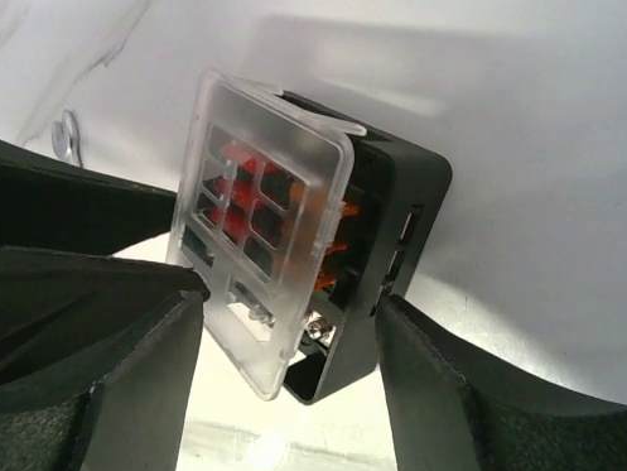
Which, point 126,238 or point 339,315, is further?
point 126,238

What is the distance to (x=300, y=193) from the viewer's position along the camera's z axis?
0.144 metres

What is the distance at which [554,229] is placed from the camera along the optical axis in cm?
13.7

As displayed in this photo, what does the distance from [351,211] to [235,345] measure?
2.63 inches

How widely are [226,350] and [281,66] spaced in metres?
0.114

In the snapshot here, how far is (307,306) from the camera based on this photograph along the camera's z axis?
0.490 feet

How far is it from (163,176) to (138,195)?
0.081 metres

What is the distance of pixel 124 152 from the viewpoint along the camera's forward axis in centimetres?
30.1

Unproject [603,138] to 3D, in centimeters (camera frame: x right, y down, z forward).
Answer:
(7.3, -2.5, 12.7)

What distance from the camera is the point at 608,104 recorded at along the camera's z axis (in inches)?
4.96

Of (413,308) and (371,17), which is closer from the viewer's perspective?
(413,308)

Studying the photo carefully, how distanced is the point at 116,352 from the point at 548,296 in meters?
0.114

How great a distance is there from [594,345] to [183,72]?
0.214 m

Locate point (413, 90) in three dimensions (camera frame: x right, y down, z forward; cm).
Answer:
(3.2, -4.7, 16.3)

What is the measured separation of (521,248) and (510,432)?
9.2 centimetres

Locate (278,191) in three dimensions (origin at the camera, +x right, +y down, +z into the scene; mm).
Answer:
(-11, -14, 152)

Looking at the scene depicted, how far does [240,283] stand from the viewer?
0.169 meters

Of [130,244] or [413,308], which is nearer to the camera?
[413,308]

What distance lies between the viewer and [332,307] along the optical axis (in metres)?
0.150

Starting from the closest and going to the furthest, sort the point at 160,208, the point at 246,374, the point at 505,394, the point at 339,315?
the point at 505,394 < the point at 339,315 < the point at 246,374 < the point at 160,208

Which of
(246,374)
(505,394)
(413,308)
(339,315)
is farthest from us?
(246,374)

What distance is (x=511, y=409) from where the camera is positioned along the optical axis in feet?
0.208

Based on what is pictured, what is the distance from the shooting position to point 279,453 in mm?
229
